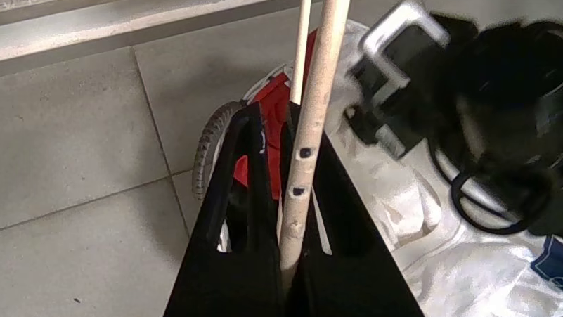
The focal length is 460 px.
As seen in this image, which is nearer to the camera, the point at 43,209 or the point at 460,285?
the point at 460,285

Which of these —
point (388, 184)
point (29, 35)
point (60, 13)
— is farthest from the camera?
point (29, 35)

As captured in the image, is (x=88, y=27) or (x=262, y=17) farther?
(x=262, y=17)

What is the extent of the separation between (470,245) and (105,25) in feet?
1.95

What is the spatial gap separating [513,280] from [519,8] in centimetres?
80.7

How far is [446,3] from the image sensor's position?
3.297 feet

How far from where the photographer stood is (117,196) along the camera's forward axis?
0.77 meters

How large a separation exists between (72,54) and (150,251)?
36.6cm

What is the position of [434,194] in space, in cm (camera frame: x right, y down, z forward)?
(14.7, 3.4, 46.7)

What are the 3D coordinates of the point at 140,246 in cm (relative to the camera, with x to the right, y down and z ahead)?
(-24.7, 15.3, 78.2)

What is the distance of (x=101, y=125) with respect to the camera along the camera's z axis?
0.77 metres

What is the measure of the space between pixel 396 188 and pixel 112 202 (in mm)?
516

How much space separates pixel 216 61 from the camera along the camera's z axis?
844 mm

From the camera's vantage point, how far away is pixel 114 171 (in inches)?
30.36

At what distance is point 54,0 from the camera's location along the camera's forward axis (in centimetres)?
48.9

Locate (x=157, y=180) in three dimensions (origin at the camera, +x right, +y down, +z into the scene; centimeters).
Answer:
(-22.4, 4.0, 79.8)

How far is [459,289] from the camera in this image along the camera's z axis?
0.47 m

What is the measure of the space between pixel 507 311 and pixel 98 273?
0.60 m

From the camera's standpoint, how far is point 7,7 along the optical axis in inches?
18.54

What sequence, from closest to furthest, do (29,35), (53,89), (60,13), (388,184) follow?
(388,184)
(60,13)
(29,35)
(53,89)

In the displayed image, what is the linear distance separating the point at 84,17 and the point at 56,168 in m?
0.27

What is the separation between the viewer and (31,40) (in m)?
0.65
